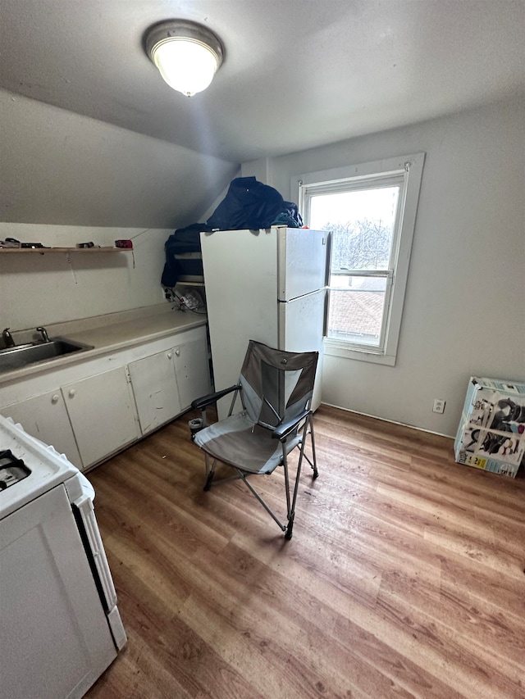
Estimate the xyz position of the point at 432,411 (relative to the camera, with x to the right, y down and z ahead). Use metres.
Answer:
(1.38, 0.51, 2.27)

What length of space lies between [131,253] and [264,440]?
2.17 metres

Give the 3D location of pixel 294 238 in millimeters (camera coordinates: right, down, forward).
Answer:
(193, -681, 1708)

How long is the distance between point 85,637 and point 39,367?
1.29 m

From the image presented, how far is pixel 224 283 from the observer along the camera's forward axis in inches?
78.0

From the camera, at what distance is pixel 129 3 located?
90 centimetres

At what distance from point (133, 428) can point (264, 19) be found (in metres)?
2.35

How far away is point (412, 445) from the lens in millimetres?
2191

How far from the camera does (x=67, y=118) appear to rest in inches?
60.7

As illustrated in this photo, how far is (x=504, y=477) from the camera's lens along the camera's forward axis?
74.2 inches

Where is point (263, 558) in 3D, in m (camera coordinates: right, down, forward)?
(0.01, 1.07, 1.43)

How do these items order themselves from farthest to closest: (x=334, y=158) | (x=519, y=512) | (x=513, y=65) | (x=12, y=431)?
(x=334, y=158) → (x=519, y=512) → (x=513, y=65) → (x=12, y=431)

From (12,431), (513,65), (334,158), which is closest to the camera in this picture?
(12,431)

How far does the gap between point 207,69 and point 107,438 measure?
2164 mm

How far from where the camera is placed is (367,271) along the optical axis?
2.27m

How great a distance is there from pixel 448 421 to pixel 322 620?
1.70m

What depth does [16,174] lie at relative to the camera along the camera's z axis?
169 cm

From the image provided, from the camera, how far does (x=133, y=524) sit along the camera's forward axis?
1.63m

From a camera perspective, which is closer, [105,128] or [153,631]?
[153,631]

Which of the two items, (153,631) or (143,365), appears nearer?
(153,631)

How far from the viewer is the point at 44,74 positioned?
121 cm

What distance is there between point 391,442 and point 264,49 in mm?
2459

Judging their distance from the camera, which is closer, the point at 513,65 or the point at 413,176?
the point at 513,65
